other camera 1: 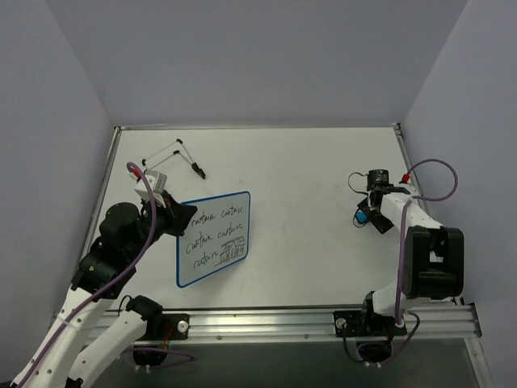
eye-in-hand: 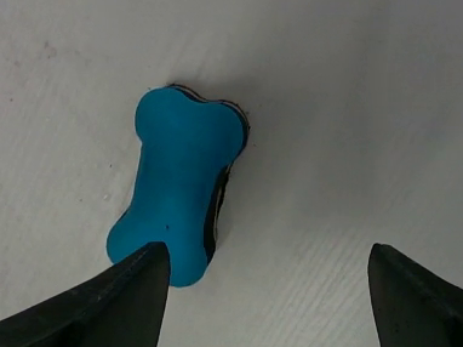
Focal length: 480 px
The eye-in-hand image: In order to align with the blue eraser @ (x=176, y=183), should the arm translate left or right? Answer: left
